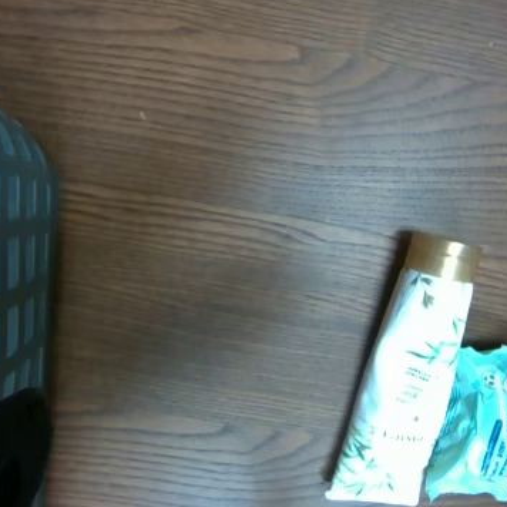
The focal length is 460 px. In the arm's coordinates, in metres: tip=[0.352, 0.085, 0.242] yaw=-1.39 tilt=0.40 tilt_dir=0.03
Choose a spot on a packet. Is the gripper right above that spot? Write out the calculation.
Packet: at (480, 455)
Spot straight below the gripper: (265, 278)
Error right in the image ≈ 0.153 m
Error up in the image ≈ -0.124 m
Image right, in the arm's axes = (cos(yaw), sin(yaw)) = (cos(-1.39), sin(-1.39)) = (0.180, -0.984)
Image up, in the arm's axes = (-sin(yaw), cos(yaw)) = (0.984, 0.180)
Move = error right × image right + error up × image up = 0.153 × (0.180, -0.984) + (-0.124) × (0.984, 0.180) = (-0.094, -0.173) m
Target = tip + move = (0.352, 0.085) + (-0.094, -0.173) = (0.258, -0.088) m
Distance to move = √((-0.094)² + (-0.173)²) = 0.197 m
Lined up (within 0.02 m)? 0.197 ≥ 0.02, so no
